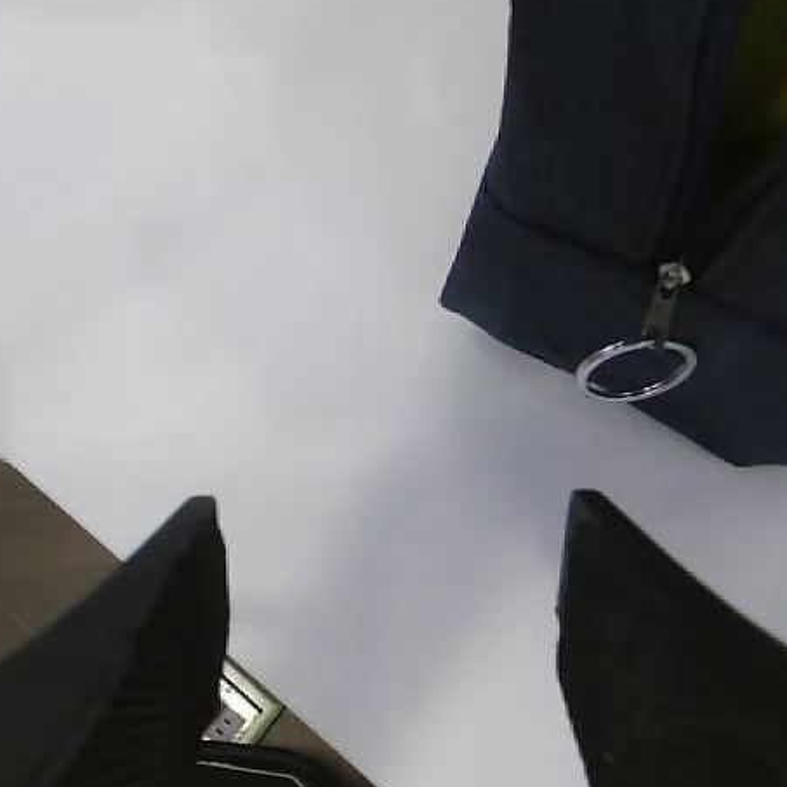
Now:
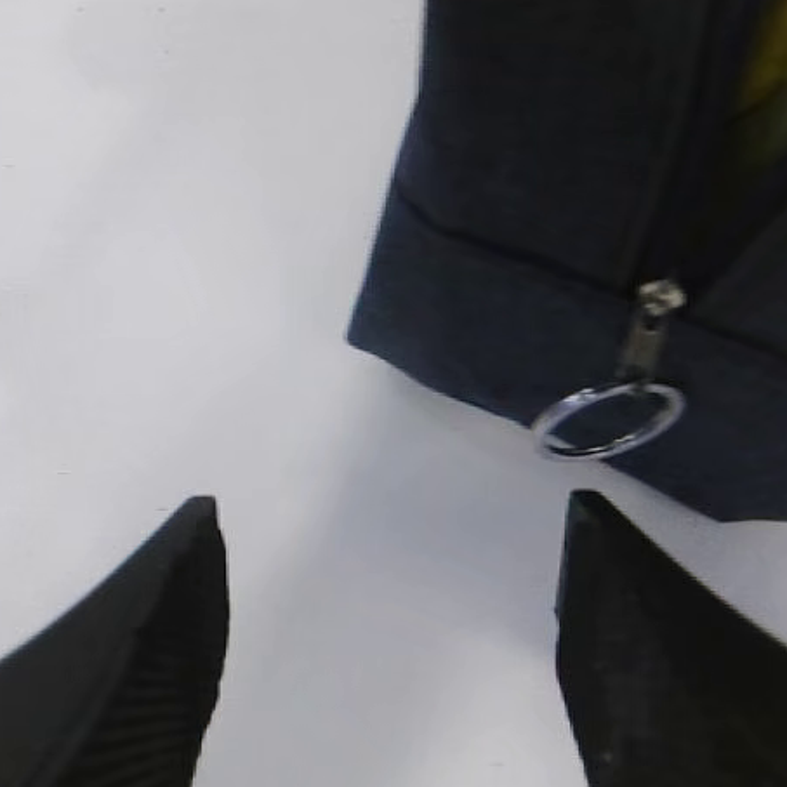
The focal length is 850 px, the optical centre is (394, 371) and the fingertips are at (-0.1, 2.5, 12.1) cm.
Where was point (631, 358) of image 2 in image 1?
[652, 320]
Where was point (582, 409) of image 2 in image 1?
[614, 357]
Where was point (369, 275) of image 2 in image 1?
[460, 250]
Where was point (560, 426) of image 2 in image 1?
[597, 371]
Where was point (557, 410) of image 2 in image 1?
[595, 358]
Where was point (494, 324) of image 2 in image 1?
[551, 291]
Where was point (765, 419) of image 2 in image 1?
[755, 374]
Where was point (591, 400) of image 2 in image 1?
[621, 351]
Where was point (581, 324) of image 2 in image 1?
[616, 293]
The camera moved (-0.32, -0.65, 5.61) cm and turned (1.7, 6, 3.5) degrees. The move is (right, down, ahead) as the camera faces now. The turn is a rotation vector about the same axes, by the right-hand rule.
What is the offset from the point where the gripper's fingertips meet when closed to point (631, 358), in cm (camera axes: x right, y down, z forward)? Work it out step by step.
Match in image 1: (652, 320)
Lens distortion: small
Without the rotation = (652, 320) rotated by (-1.7, -6, -3.5) degrees = (554, 334)
Shift in x = 554 - 631 = -77 px
Pixels from centre = 554 - 394 = 160 px
Depth = (focal length × move right - pixels from centre × move ahead) / shift = (850 × (-0.32) - 160 × 5.61) / (-77) = (-272 - 897.6) / (-77) = -1169.6 / (-77) = 15.2 cm
Right of the camera = (x - centre x) × depth / focal length = (631 - 394) × 15.2 / 850 = 4.2 cm
Down from the camera = (y - centre y) × depth / focal length = (358 - 371) × 15.2 / 850 = -0.2 cm
From the fingertips = (right, down, depth) - fingertips = (4.2, -0.2, 15.2) - (-0.1, 2.5, 12.1) = (4.3, -2.7, 3.1) cm
If I closed now, would that point be between the fingertips? no
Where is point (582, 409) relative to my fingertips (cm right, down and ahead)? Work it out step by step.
Match in image 1: (614, 357)
Lens distortion: small
Without the rotation = (614, 357) rotated by (-1.7, -6, -3.5) degrees = (521, 372)
Shift in x = 521 - 582 = -61 px
Pixels from centre = 521 - 394 = 127 px
Depth = (focal length × move right - pixels from centre × move ahead) / shift = (850 × (-0.32) - 127 × 5.61) / (-61) = (-272 - 712.47) / (-61) = -984.47 / (-61) = 16.1 cm
Right of the camera = (x - centre x) × depth / focal length = (582 - 394) × 16.1 / 850 = 3.6 cm
Down from the camera = (y - centre y) × depth / focal length = (409 - 371) × 16.1 / 850 = 0.7 cm
From the fingertips = (right, down, depth) - fingertips = (3.6, 0.7, 16.1) - (-0.1, 2.5, 12.1) = (3.7, -1.8, 4.0) cm
If I closed now, would that point be between the fingertips? no
